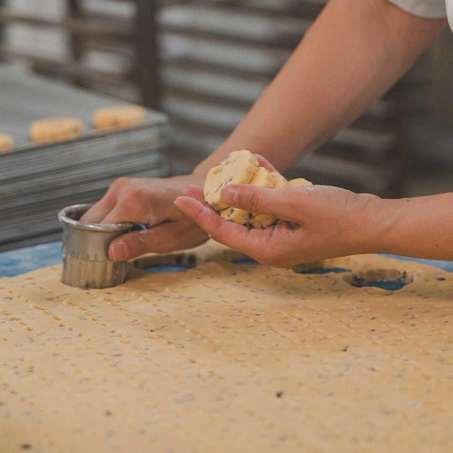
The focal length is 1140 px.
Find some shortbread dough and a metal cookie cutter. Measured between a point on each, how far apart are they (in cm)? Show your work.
Shortbread dough: pixel (229, 175), depth ≈ 96.0 cm
Metal cookie cutter: pixel (90, 250), depth ≈ 102.7 cm
Offset across the image ≈ 14.3 cm
Depth offset = 102.7 − 96.0 = 6.7 cm
Total distance = √(offset across the image² + depth offset²) = √(14.3² + 6.7²) = 15.8 cm
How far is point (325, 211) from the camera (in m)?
0.920
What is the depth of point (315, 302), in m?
0.996
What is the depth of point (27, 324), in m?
0.964
